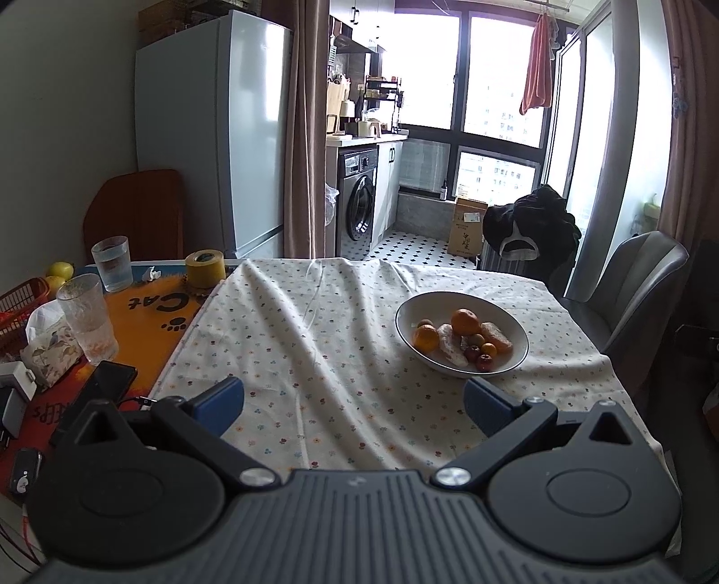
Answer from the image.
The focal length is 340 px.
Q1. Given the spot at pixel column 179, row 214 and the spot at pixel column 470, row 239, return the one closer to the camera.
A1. The spot at pixel column 179, row 214

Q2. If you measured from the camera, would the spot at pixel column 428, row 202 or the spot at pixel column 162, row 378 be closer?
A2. The spot at pixel column 162, row 378

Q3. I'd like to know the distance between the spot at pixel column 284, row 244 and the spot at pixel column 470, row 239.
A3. Approx. 169 centimetres

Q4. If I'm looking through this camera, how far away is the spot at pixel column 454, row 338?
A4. Approx. 48 centimetres

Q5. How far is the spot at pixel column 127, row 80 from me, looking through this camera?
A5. Approx. 89 centimetres

